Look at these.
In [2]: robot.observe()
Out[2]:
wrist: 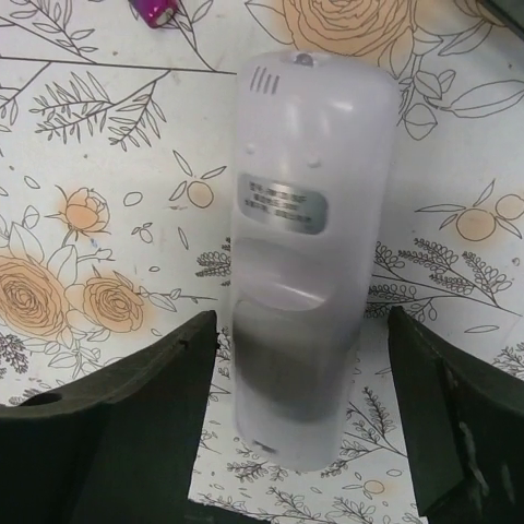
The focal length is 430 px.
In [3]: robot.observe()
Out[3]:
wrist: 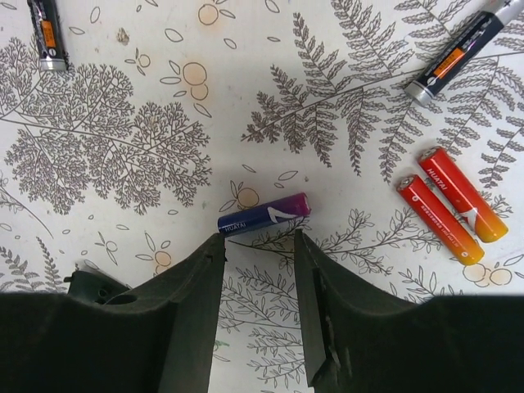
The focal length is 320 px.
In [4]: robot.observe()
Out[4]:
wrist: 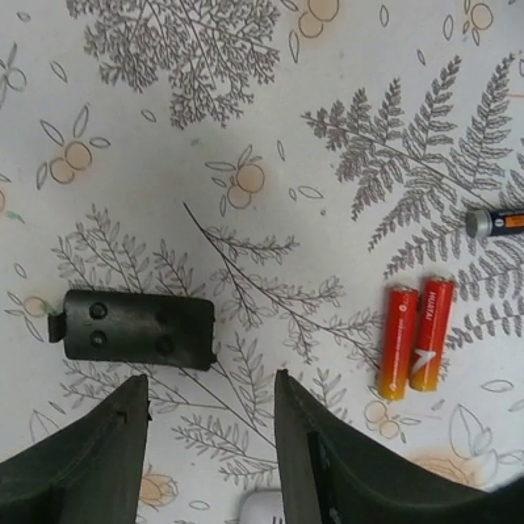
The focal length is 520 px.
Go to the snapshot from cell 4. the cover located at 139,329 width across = 2.6 cm
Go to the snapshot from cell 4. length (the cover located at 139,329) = 6.3 cm
